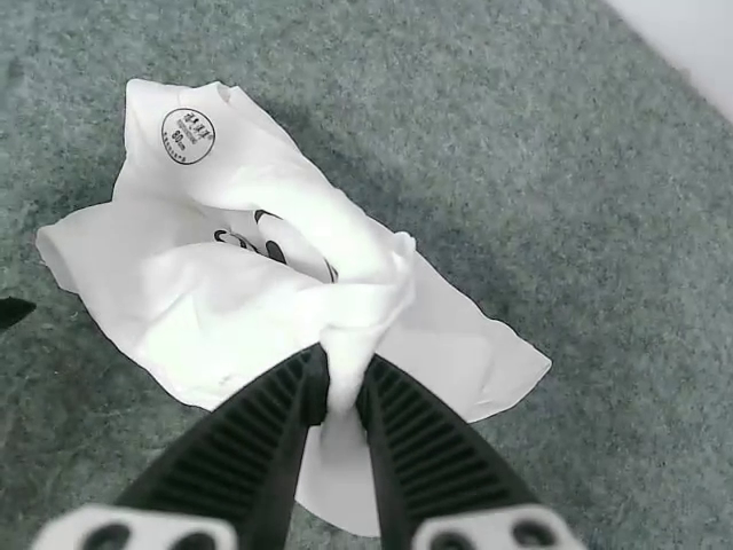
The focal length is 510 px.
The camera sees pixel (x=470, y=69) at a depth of 12 in.
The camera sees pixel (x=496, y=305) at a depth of 11 in.
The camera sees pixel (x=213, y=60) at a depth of 11 in.
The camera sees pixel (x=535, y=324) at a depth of 12 in.
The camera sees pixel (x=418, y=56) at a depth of 11 in.
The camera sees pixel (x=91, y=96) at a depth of 10 in.
